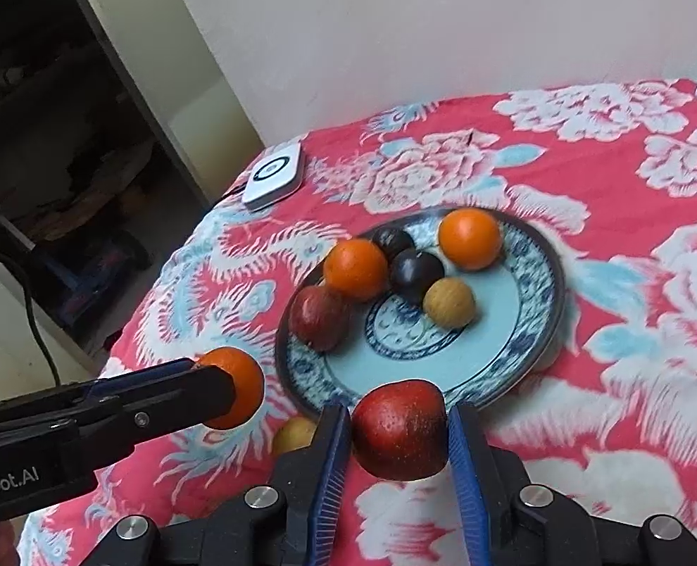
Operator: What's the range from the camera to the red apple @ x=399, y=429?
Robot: Approx. 4.5 in.
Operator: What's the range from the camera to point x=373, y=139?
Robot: Approx. 15.8 in.
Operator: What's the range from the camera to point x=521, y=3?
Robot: Approx. 11.9 in.
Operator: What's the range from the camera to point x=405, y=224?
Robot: Approx. 10.3 in.
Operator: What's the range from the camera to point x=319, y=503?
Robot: Approx. 3.1 in.
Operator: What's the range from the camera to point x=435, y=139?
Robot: Approx. 13.9 in.
